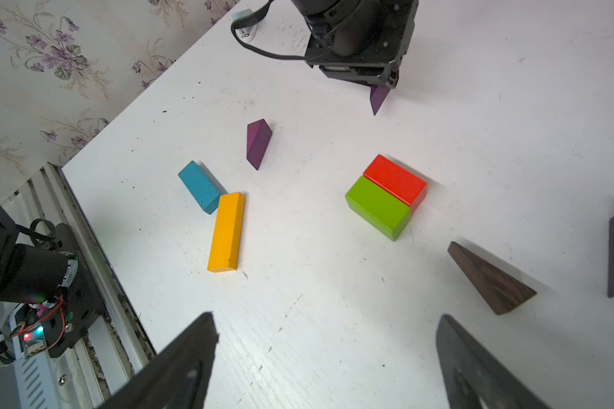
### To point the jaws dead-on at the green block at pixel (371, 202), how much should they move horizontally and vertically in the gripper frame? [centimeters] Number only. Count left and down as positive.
(-5.1, 4.3)

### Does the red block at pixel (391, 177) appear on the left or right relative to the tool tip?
right

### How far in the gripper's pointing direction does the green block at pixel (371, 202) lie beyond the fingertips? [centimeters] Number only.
16.1

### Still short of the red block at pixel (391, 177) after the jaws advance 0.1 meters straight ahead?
Yes

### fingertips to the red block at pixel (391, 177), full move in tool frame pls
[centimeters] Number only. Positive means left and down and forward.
(-7.3, 2.4, 17.8)

